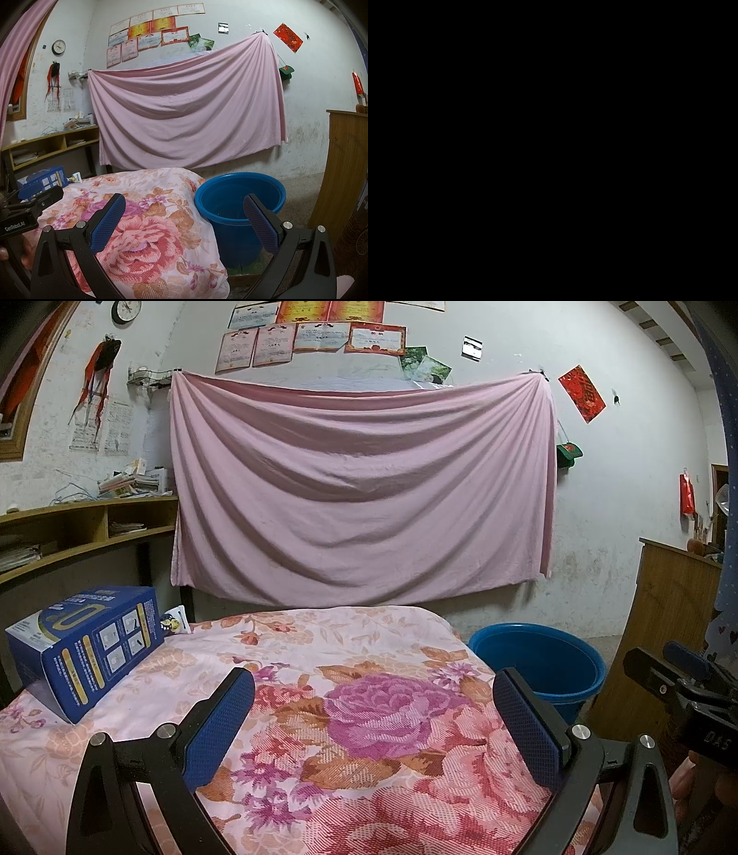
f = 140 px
Measured from the camera, the farther of the blue bucket @ (239, 202) and pixel (116, 160) is pixel (116, 160).
Measured from the camera, the farther of pixel (104, 108) and pixel (224, 220) is pixel (104, 108).
Pixel (175, 89) has a depth from the camera of 1120 millimetres.
The estimated depth of pixel (109, 87) from the camera is 1159 millimetres.
